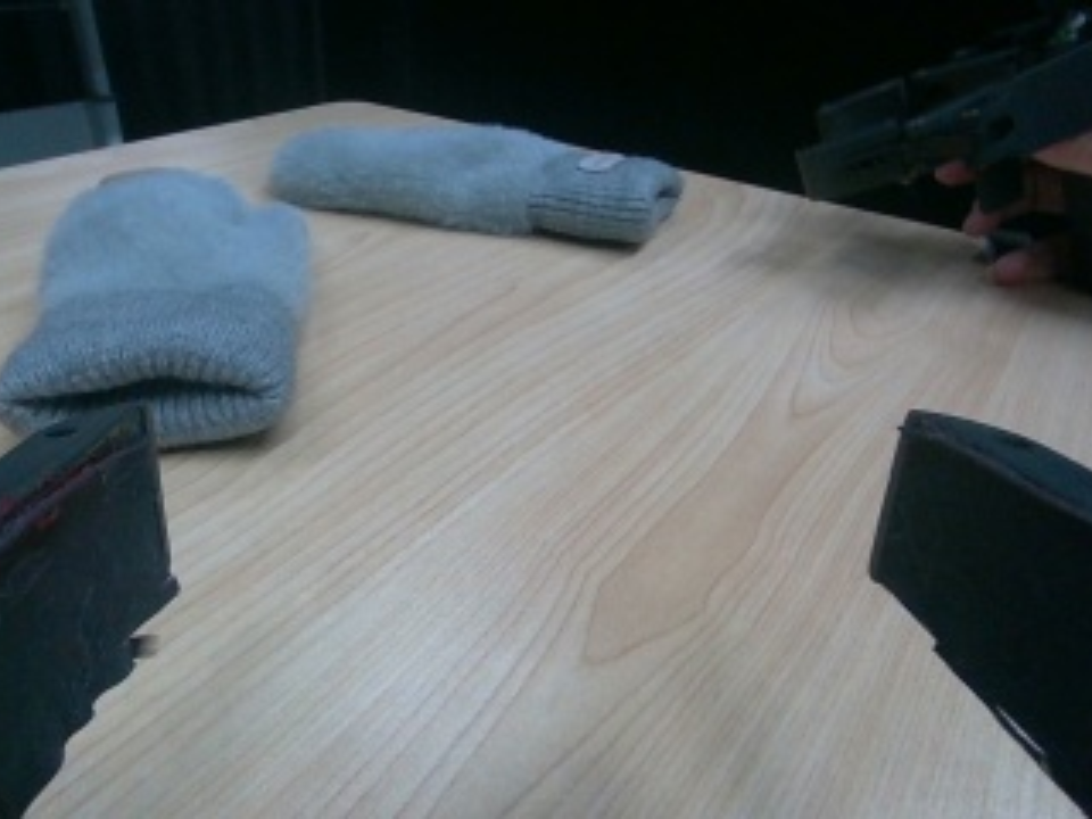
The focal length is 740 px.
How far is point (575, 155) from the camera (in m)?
0.382
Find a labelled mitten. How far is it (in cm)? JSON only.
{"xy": [462, 168], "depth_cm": 37.8}
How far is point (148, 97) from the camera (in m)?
1.304
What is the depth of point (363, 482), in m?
0.210
